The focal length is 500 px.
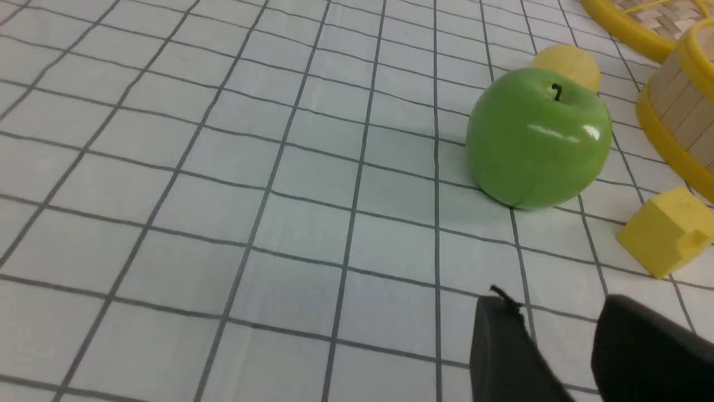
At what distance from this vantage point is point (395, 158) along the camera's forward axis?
12.58 inches

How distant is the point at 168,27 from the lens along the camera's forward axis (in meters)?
0.357

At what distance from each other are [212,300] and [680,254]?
0.254m

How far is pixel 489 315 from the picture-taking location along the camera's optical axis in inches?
4.07

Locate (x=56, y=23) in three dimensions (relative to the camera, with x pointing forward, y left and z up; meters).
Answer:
(0.331, 0.199, 0.120)

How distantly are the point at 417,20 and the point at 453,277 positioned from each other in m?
0.278

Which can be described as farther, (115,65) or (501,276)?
(115,65)

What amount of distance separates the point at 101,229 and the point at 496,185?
212 millimetres

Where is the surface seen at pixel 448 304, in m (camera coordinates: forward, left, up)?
(0.255, -0.045, -0.049)

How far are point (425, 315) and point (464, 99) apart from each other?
199 millimetres

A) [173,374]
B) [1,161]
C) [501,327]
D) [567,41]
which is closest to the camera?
[501,327]

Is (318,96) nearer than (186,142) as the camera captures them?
No

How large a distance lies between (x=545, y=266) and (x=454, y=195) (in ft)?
0.219

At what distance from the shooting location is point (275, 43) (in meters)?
0.376

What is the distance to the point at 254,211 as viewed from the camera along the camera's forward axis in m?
0.266

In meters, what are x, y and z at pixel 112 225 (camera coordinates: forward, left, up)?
(0.241, 0.118, -0.009)

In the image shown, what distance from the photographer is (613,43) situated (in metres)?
0.521

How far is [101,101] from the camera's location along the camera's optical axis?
293mm

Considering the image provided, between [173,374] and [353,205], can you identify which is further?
[353,205]

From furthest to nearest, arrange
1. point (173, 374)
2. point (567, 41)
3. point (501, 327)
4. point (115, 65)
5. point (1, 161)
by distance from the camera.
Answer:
point (567, 41) → point (115, 65) → point (1, 161) → point (173, 374) → point (501, 327)

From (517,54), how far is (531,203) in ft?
0.680

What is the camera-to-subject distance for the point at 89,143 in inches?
10.64

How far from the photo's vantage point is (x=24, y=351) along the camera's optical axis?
0.641 ft
